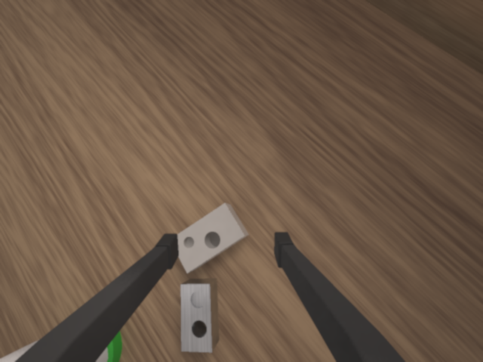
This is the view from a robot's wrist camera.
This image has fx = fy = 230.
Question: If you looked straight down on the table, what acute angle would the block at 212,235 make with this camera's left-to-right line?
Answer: About 32°.

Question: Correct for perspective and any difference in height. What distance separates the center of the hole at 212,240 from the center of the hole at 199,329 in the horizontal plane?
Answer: About 10 centimetres.

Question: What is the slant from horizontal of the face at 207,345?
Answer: About 1°.

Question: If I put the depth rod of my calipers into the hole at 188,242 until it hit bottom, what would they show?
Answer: About 1 centimetre.

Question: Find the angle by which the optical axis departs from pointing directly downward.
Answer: About 15°.

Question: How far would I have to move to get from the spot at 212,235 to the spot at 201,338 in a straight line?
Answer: About 12 centimetres.

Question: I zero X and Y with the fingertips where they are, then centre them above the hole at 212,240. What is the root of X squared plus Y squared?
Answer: About 5 centimetres.

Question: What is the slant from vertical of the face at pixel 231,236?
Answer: About 90°.

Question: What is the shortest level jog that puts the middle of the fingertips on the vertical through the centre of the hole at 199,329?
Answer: About 13 centimetres.

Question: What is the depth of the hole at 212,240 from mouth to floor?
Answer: About 2 centimetres.

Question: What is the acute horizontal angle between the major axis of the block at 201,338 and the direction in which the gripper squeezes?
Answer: About 87°.

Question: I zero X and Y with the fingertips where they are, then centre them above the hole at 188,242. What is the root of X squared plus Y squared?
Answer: About 8 centimetres.

